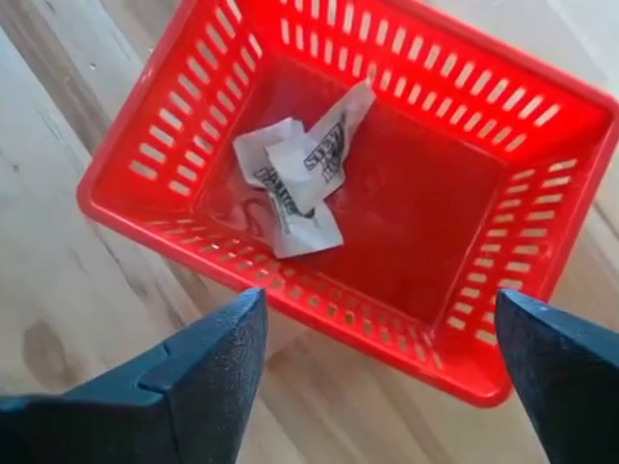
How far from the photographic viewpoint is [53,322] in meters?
0.195

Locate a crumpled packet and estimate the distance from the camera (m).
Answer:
[295,174], 0.180 m

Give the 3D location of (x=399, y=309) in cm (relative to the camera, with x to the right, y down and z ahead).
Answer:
(4.1, 3.5, 18.4)

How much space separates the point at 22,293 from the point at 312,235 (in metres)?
0.133

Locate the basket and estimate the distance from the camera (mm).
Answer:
(547, 168), 156 mm

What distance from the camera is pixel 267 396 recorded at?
0.186m

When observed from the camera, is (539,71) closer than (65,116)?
Yes

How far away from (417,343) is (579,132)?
0.098 m

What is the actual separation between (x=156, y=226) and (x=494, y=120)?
0.138 metres

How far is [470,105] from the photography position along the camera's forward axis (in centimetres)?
16.6

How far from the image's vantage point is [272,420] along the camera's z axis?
18.5 centimetres

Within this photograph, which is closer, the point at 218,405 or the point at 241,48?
the point at 218,405

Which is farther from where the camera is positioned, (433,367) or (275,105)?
(275,105)

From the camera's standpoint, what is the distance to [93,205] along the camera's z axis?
13.9 cm

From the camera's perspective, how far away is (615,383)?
0.199 ft

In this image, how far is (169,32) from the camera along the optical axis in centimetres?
14.7

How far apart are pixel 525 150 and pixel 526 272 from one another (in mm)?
62

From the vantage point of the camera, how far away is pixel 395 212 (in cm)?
18.9

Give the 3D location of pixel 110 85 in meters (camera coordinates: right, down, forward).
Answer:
(-0.093, -0.069, 0.204)
